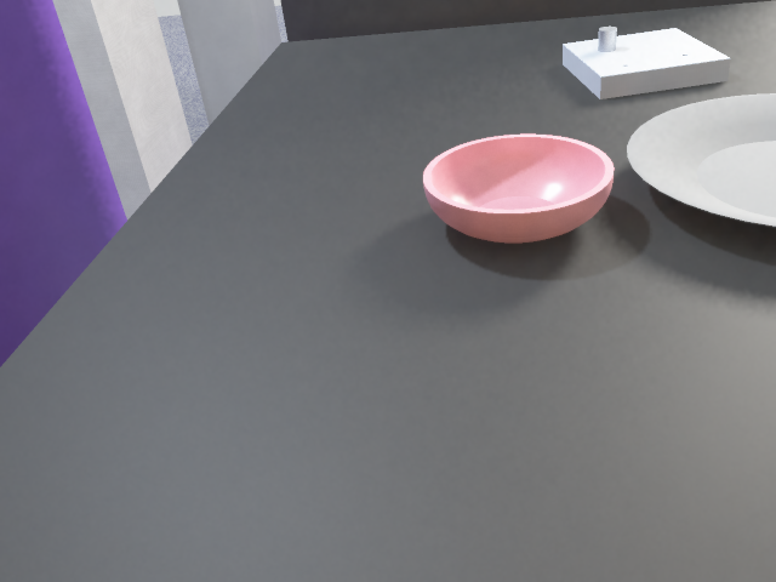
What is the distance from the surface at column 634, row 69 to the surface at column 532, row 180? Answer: 0.185 metres
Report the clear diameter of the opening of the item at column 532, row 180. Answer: 0.094 metres
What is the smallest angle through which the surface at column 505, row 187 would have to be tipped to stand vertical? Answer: 60°
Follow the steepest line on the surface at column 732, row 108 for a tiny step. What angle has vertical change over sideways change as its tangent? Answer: 24°
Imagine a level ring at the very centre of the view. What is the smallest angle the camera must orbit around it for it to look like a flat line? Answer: 33°
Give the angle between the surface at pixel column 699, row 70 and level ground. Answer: 90°
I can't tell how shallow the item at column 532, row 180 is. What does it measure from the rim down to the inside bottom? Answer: 0.029 metres
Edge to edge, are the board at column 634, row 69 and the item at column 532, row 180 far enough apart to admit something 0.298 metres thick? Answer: No
